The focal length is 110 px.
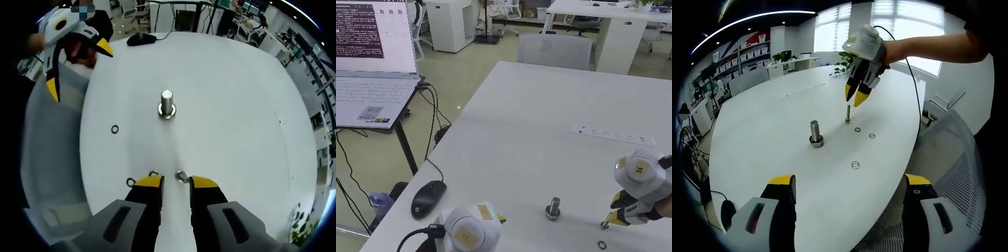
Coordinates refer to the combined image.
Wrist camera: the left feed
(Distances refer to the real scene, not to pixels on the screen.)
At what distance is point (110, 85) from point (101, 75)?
6.7 centimetres

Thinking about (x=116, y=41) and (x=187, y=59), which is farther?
(x=116, y=41)

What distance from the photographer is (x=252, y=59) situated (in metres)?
0.334

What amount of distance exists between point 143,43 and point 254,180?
52.4 centimetres

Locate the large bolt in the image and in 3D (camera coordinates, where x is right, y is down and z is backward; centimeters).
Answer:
(166, 102), at (-0.7, -4.0, -17.2)

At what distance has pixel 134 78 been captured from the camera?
0.830 feet

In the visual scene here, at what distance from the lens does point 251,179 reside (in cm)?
18.6

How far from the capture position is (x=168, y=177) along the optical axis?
7.35 inches

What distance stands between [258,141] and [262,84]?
24.0 centimetres

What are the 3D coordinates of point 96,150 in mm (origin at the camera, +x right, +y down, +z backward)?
(-159, 46, -194)

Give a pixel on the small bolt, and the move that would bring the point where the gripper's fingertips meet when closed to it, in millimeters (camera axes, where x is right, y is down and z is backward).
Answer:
(182, 177), offset (14, 22, -54)

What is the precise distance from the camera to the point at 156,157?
197 millimetres

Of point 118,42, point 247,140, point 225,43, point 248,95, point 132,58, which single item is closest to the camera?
point 247,140

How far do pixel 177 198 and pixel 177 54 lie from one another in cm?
37.4

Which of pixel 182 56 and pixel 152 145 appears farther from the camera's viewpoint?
pixel 182 56

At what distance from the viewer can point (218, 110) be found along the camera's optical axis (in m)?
0.233

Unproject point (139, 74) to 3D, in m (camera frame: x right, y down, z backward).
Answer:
(-0.083, -0.141, -0.258)

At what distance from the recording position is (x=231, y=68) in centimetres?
29.0

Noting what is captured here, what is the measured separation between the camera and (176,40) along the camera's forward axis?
325 millimetres
